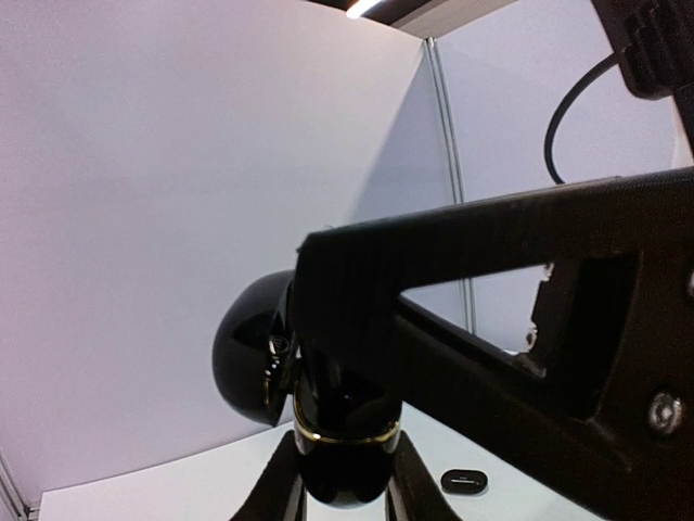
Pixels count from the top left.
please estimate depth for the glossy black charging case at 345,461
Use a full sentence.
Answer: From the viewpoint of this photo, the glossy black charging case at 345,461 is 6.8 centimetres away.
Guess how far the point at 107,210 is from the lens. Use a full sentence.
Answer: Along the camera's viewing axis, the point at 107,210 is 51.9 centimetres out.
Work out how far the point at 591,487 is from the camera's viewpoint. Use a full sentence.
Answer: The point at 591,487 is at a depth of 4.2 centimetres.
Could you work out the distance between the point at 154,173 and the glossy black charging case at 345,461? Use a full sentence.
Answer: The direct distance between the point at 154,173 and the glossy black charging case at 345,461 works out to 61.9 centimetres.
At what distance from the camera does the point at 500,135 appear? Use a full sentence.
Answer: Along the camera's viewing axis, the point at 500,135 is 90.1 centimetres out.
